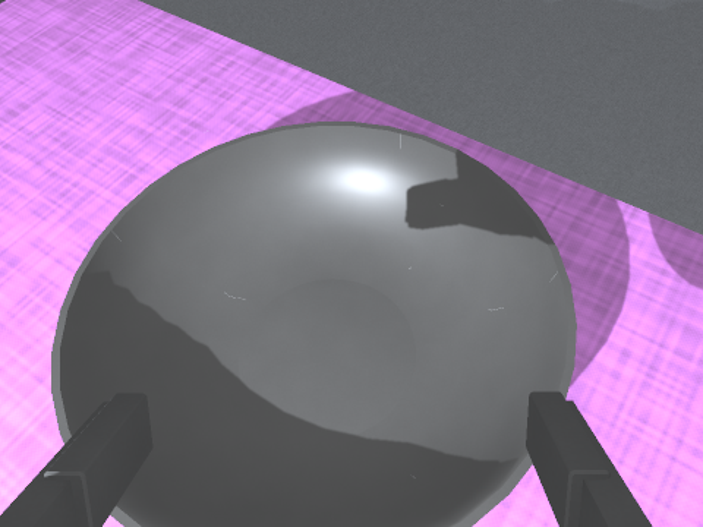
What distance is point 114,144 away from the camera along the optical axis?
1.188 ft

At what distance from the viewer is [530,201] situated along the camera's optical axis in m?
0.313

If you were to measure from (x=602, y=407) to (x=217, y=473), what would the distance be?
0.158 m

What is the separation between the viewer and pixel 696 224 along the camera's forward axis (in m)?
1.069

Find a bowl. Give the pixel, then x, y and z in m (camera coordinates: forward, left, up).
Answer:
[320, 333], at (0.274, 0.014, -0.031)

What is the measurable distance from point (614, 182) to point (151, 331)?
42.17 inches

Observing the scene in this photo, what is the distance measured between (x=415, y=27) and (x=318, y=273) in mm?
1318

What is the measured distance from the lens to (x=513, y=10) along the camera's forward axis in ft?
4.833

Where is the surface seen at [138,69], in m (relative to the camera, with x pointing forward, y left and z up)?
(0.401, 0.139, 0.127)

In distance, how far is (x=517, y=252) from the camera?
10.01 inches

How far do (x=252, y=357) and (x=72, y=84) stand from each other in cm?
24.4

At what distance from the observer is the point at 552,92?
50.98 inches

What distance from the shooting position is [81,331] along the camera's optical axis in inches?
9.46

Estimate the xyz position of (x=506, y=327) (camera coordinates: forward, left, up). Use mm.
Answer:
(251, -65, -27)

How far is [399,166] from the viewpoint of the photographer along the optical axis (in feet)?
0.941
